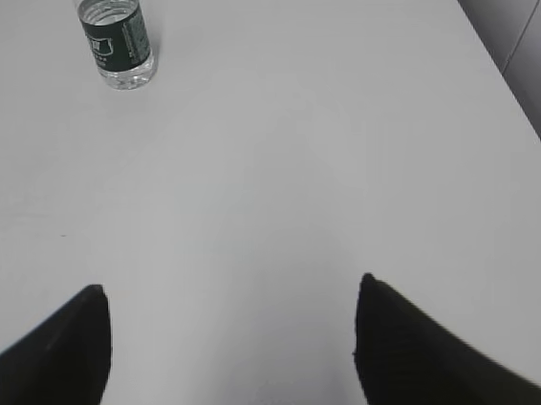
How far off is the bottle near [113, 23] from the fingertips in each gripper direction, in cm?
To get to the bottle near [113, 23]: 10.2 cm left, 5.2 cm up and 36.9 cm forward.
